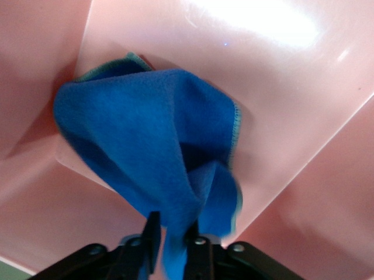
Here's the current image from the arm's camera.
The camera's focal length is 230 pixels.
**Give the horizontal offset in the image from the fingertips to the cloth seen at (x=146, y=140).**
Left by 16 millimetres

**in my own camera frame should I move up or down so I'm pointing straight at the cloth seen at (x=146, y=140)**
Up

